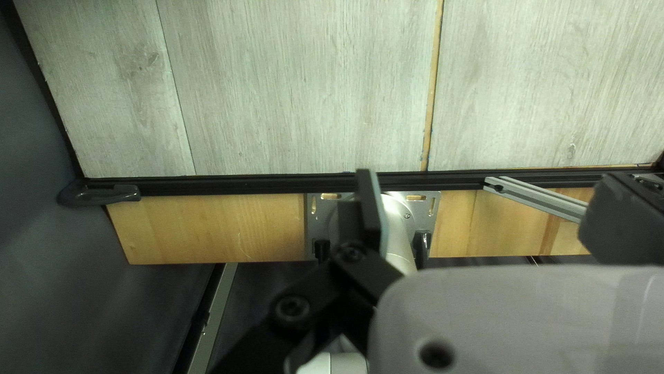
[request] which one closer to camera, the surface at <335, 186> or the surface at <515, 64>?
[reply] the surface at <515, 64>
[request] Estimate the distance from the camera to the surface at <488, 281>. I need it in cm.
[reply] roughly 7.8 cm
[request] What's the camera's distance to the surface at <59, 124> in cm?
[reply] roughly 48.1 cm
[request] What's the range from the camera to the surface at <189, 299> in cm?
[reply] roughly 72.0 cm
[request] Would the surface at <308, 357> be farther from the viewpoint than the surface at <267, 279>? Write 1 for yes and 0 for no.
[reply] 0
